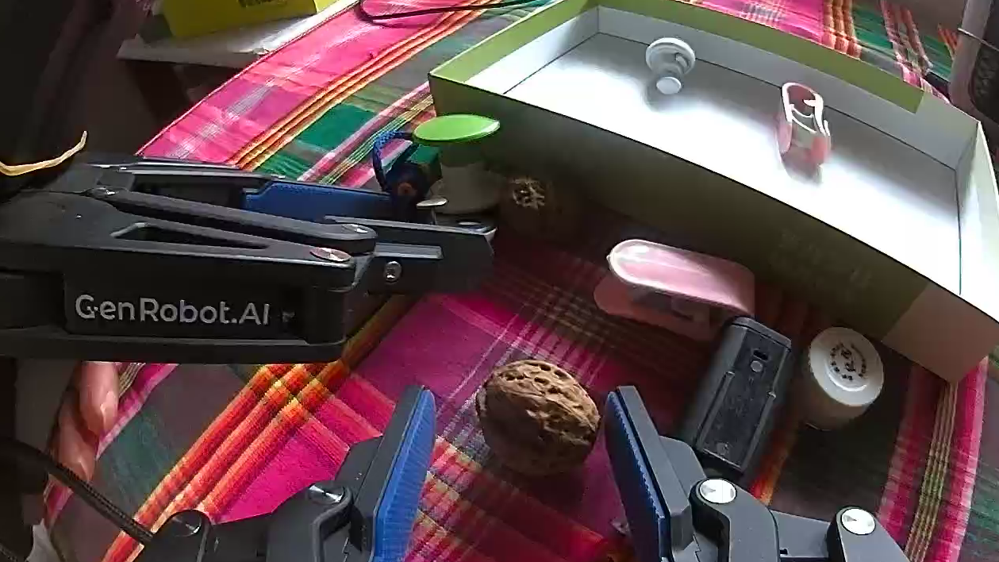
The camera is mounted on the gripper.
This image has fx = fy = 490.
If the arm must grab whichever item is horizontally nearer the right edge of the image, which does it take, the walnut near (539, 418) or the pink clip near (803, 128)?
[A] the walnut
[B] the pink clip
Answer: [B]
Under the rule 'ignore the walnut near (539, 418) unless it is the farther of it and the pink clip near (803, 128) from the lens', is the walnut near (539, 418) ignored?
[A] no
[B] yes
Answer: [B]
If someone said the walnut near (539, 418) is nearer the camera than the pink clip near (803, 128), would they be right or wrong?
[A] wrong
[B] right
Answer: [B]
